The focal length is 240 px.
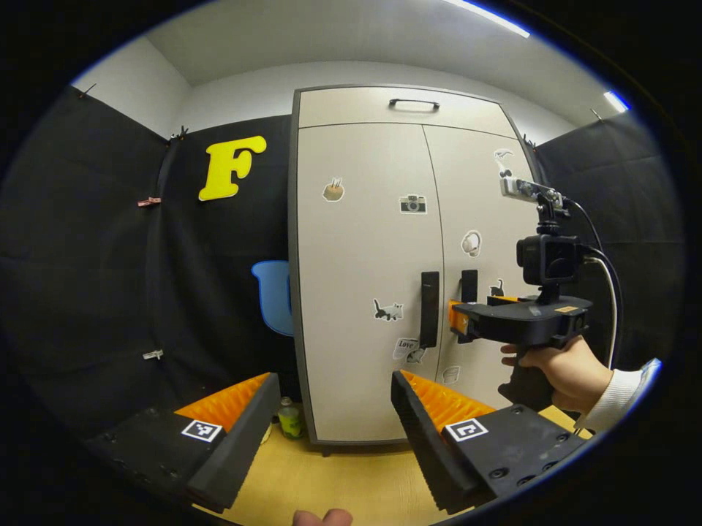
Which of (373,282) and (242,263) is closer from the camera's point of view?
(373,282)

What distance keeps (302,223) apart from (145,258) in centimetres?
73.4

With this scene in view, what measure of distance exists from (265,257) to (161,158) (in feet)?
2.370

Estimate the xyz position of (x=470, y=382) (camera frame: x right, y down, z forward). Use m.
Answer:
(0.265, 0.292, 0.404)

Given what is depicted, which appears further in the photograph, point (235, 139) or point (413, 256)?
point (235, 139)

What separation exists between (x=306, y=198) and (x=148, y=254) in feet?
2.432

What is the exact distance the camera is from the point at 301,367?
41.4 cm

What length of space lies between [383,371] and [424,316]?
156 mm

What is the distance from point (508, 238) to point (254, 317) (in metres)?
0.856

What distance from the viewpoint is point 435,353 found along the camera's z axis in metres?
0.410

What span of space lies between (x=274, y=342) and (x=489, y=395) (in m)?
0.767

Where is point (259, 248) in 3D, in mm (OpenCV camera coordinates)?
(-330, -60, 810)

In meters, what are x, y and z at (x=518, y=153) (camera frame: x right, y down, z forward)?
(0.405, -0.300, 0.397)

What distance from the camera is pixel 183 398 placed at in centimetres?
68.2

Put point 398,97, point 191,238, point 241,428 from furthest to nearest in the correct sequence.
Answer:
point 191,238, point 398,97, point 241,428

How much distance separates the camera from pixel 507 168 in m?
0.398

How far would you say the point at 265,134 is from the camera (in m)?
0.794

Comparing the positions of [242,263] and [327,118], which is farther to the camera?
[242,263]

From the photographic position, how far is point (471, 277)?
0.368 m

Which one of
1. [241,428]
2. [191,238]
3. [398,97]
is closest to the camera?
[241,428]

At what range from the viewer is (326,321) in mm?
413

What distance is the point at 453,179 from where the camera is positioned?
402mm

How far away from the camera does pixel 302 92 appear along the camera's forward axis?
1.350 ft
